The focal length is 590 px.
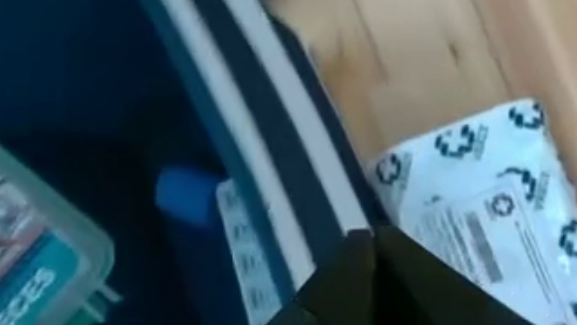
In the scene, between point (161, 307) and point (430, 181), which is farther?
point (161, 307)

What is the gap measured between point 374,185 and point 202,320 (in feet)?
0.724

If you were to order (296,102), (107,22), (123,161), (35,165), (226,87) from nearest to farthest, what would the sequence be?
(226,87)
(296,102)
(107,22)
(35,165)
(123,161)

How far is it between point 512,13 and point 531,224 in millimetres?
145

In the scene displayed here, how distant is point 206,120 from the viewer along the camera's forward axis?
224 millimetres

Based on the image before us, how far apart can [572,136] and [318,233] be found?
0.201m

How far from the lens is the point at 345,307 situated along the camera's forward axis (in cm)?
7.2

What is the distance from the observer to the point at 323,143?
0.338m

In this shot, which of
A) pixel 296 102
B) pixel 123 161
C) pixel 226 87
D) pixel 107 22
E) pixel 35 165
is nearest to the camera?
pixel 226 87

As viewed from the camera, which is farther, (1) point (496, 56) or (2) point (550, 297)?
(1) point (496, 56)

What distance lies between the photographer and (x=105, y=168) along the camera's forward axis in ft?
1.695

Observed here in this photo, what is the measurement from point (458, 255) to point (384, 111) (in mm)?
133

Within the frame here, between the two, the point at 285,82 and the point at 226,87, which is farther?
the point at 285,82

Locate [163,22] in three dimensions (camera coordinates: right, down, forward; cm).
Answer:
(-4.8, -5.5, 23.0)

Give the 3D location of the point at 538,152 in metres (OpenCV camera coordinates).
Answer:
(0.149, -0.006, 0.338)

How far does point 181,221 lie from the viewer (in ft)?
1.738

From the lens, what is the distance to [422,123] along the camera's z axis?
41.9 cm

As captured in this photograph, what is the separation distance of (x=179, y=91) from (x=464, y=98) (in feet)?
0.742

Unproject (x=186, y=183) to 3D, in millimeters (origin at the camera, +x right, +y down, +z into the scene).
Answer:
(-81, 17, 479)

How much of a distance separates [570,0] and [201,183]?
0.301 metres

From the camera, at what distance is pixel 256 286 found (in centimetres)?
44.9

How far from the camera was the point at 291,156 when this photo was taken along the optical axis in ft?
0.909

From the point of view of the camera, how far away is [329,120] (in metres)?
0.370
